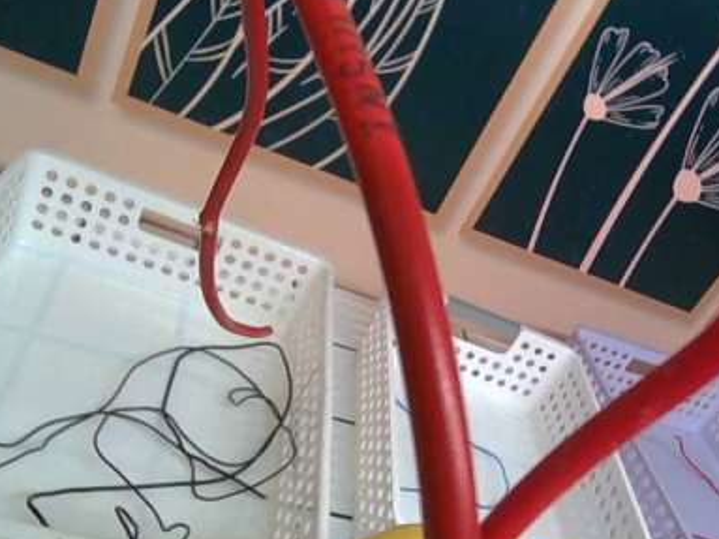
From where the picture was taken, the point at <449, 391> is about fifty millimetres away.
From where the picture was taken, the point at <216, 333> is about six hundred twenty-six millimetres away.
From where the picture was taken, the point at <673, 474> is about seven hundred fifty-one millimetres away.
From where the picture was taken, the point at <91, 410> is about five hundred six millimetres away.
